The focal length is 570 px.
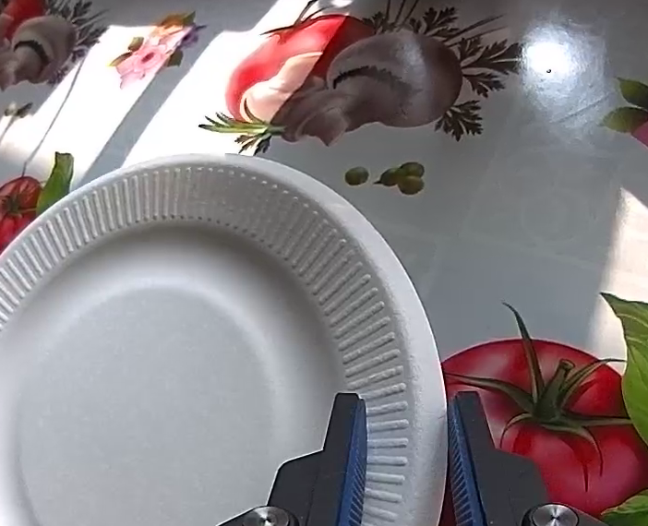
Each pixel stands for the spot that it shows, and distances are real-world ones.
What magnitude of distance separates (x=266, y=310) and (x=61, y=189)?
14.0 cm

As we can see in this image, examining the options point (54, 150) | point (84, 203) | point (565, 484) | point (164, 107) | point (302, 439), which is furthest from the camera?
point (54, 150)

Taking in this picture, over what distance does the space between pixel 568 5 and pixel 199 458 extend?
0.203 meters

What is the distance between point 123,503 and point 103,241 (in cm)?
8.6

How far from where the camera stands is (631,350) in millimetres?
124

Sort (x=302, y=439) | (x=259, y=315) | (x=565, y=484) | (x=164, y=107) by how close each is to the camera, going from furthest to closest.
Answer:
1. (x=164, y=107)
2. (x=259, y=315)
3. (x=302, y=439)
4. (x=565, y=484)

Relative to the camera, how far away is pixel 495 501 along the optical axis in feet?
0.271

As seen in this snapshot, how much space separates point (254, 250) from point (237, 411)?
0.046 m

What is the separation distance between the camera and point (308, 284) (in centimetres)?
15.3

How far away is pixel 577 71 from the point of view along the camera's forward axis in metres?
0.171

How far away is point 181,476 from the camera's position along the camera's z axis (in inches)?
5.75

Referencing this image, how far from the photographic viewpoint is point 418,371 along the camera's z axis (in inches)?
4.98

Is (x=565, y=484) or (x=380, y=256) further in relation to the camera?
(x=380, y=256)

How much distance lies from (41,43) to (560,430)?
359 mm

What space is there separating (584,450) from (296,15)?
211 mm

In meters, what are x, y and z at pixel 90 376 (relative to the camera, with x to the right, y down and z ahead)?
(-0.076, 0.036, 0.170)

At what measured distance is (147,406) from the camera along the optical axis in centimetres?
15.9

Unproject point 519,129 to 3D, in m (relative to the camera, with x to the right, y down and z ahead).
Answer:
(0.060, -0.042, 0.167)

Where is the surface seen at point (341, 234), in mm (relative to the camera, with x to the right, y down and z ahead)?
(4, -7, 149)

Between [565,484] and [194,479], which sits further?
[194,479]

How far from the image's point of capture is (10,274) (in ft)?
0.612

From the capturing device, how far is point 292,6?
0.245 m

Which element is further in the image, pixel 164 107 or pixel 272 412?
pixel 164 107
